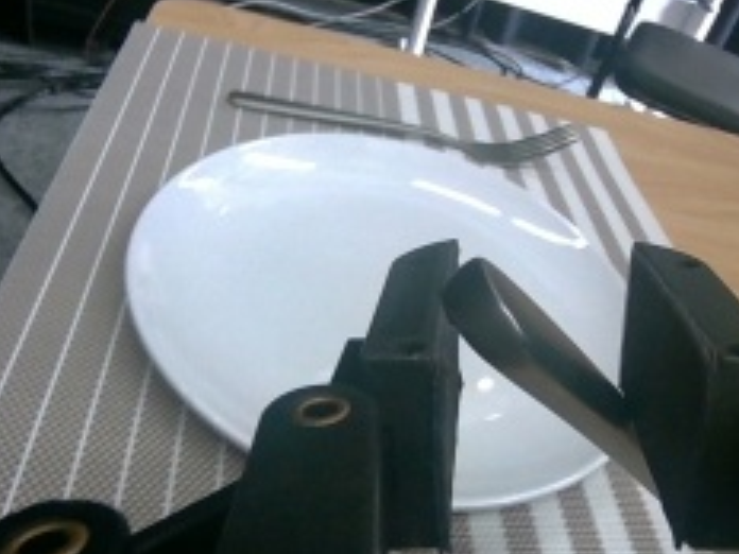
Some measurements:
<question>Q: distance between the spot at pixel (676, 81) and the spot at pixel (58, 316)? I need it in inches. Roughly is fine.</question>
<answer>About 43 inches, straight-line.</answer>
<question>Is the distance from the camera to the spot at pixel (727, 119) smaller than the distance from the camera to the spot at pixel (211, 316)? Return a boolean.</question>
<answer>false</answer>
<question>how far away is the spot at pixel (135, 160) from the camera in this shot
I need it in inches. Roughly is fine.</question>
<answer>The camera is 13 inches from the spot at pixel (135, 160).</answer>
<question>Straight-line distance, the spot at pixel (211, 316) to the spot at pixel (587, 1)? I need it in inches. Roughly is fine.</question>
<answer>That's roughly 72 inches.</answer>
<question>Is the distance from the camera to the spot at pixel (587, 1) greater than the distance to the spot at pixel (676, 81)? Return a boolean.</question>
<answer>true</answer>
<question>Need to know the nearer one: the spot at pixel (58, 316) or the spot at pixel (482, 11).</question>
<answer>That's the spot at pixel (58, 316).</answer>
